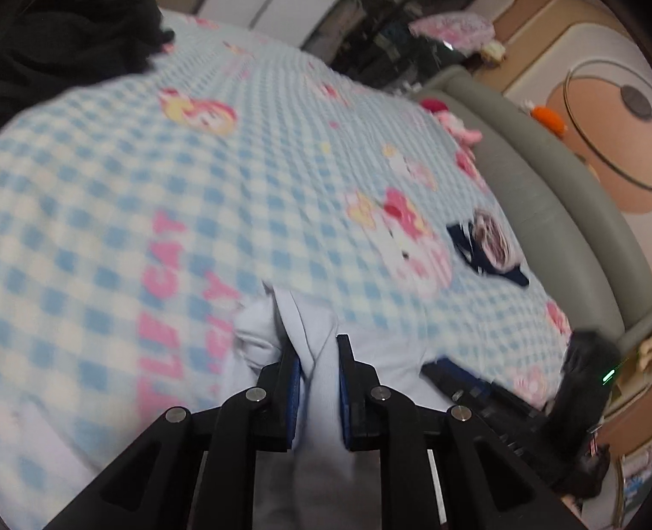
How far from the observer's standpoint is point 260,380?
87 millimetres

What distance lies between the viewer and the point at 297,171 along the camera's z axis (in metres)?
0.272

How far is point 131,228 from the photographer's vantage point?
126 mm

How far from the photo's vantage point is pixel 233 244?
6.50 inches

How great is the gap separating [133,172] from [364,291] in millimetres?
207

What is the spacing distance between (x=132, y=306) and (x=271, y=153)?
21.6 centimetres

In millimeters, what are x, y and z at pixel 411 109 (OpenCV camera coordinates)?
(338, -604, 859)

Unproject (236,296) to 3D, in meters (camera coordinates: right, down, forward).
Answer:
(-0.052, 0.018, 0.147)

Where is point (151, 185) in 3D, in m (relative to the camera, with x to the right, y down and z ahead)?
(-0.120, -0.057, 0.148)

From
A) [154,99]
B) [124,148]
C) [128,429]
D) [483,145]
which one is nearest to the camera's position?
[128,429]

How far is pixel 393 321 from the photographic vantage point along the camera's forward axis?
0.695ft

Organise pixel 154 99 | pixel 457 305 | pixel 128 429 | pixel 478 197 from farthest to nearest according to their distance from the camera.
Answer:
pixel 478 197
pixel 457 305
pixel 154 99
pixel 128 429

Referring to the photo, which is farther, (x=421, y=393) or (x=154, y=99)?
(x=154, y=99)

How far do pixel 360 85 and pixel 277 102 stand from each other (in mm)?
818

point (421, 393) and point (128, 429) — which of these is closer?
point (128, 429)

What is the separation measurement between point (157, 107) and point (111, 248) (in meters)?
0.192

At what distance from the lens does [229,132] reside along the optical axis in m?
0.243

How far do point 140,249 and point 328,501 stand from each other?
15.9 cm

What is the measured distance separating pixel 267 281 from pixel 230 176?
97mm

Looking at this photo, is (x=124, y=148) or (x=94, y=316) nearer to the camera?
(x=94, y=316)

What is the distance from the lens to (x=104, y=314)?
9.2 cm

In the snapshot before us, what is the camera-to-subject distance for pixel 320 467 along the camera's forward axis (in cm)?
8.1

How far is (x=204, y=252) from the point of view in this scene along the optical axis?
14.8cm
